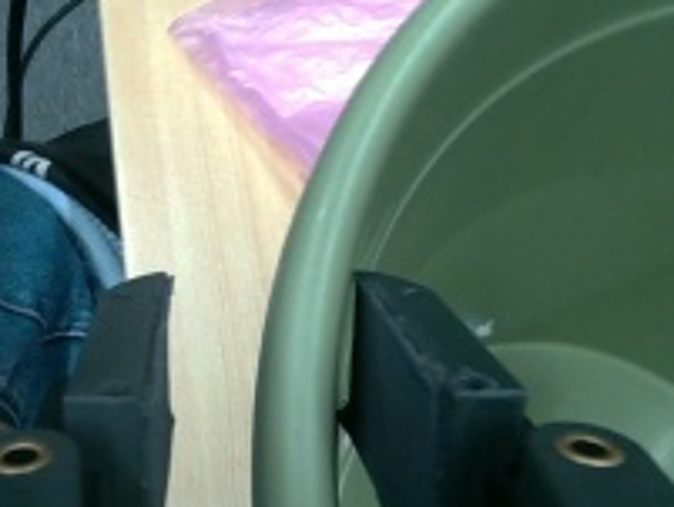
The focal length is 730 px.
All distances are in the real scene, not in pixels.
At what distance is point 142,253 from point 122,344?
231 millimetres

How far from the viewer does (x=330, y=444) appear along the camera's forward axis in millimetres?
87

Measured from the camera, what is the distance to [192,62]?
35.4 cm

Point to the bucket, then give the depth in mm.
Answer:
(668,179), 216 mm

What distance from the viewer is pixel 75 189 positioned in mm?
390

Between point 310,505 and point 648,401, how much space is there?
18.6cm

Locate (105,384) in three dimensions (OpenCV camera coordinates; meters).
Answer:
(-0.024, 0.014, 0.073)

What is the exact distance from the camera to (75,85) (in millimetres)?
1237

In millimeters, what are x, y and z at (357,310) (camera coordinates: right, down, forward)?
(2, 7, 97)

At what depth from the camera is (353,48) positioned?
14.43 inches

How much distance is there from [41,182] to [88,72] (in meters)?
0.955

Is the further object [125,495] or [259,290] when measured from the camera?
[259,290]

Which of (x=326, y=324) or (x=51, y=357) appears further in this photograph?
(x=51, y=357)

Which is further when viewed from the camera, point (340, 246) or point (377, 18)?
point (377, 18)

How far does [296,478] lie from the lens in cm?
8.4

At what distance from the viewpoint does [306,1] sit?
37.8 cm

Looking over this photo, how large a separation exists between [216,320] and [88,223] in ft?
0.371

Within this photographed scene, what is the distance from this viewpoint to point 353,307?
9.8 cm
